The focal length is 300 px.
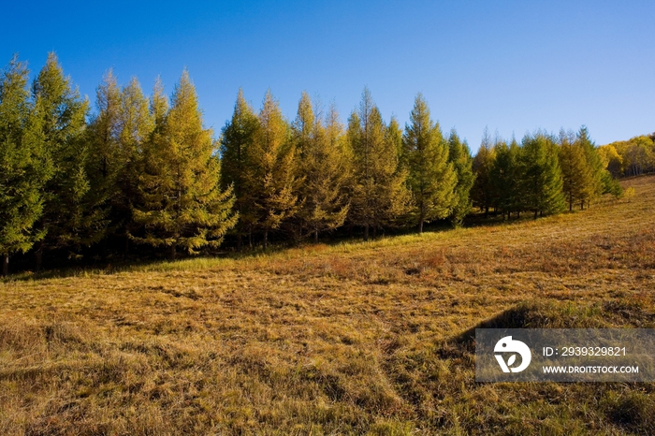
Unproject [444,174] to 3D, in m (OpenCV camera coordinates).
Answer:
(10.47, -3.88, 26.61)

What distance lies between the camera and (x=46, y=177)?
1544cm

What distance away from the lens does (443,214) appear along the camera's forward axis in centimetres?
2697

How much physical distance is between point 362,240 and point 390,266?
33.6ft

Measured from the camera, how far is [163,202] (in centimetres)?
1806

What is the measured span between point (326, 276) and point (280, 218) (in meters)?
8.47

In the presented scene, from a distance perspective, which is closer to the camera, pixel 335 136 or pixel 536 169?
pixel 335 136

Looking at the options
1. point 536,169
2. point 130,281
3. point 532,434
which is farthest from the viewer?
point 536,169

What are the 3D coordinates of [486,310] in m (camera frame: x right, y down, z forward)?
(4.29, 2.49, 8.08)

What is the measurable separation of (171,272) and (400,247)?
14.0 metres

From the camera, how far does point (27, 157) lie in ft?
48.4

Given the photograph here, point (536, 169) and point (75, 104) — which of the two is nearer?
point (75, 104)

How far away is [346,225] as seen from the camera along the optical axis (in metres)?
28.6

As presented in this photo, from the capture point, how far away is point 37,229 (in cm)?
1602

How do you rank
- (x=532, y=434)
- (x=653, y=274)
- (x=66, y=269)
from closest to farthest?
(x=532, y=434) → (x=653, y=274) → (x=66, y=269)

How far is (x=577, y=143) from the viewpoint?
3766 centimetres

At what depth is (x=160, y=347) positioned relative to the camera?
6422mm

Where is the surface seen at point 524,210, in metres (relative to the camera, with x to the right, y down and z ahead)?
(24.44, -0.87, 37.03)

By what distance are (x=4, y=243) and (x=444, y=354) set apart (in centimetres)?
1997

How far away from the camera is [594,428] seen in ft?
11.6

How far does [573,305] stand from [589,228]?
20925mm

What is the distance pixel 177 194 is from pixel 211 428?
16.5 meters

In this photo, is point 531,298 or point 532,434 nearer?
point 532,434
